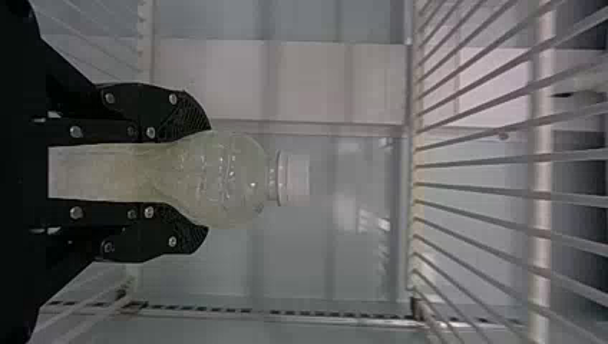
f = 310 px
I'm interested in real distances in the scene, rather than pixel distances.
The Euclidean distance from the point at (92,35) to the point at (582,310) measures 57 cm.
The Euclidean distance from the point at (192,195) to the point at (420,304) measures 23 cm.
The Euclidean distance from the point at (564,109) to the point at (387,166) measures 18 cm.
